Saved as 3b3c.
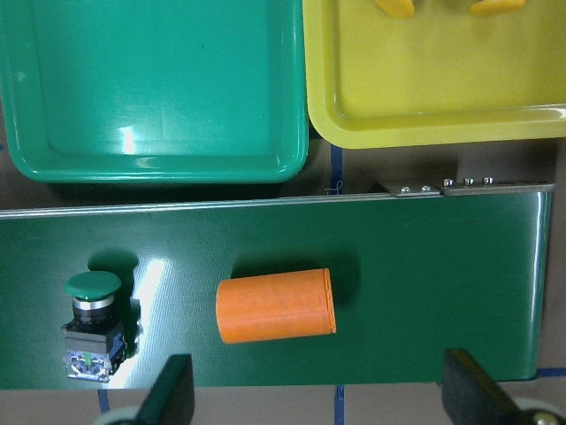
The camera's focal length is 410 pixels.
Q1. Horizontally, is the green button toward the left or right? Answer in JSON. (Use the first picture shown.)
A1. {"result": "left"}

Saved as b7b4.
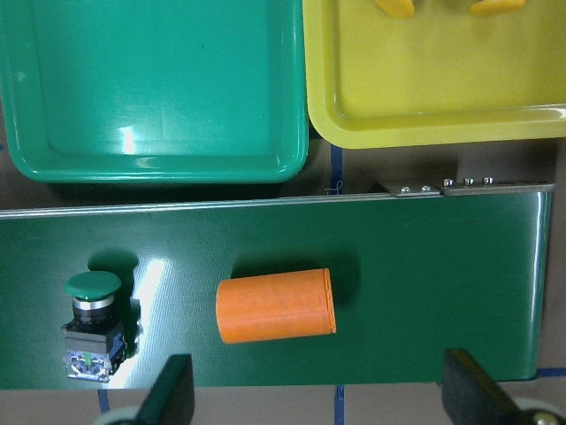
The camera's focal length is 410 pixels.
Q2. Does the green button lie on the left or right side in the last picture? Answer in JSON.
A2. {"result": "left"}

